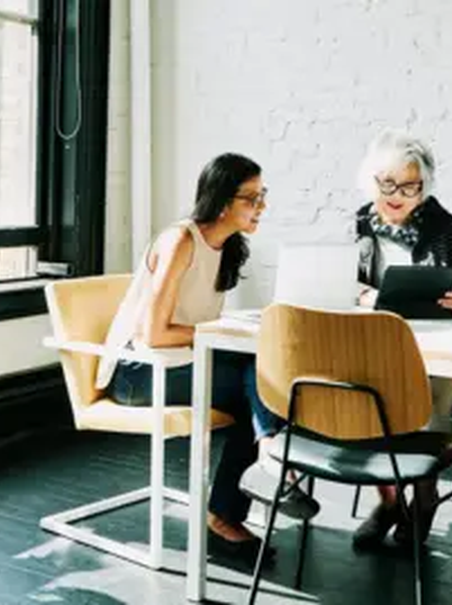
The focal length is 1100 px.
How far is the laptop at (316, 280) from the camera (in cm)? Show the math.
Opposite edges: (273, 289), (361, 289)
Actual size: about 24.3 cm
Size in pixels = 361 - 273 = 88 px
Depth = focal length * actual size / size in pixels = 1100 * 24.3 / 88 = 303.8 cm
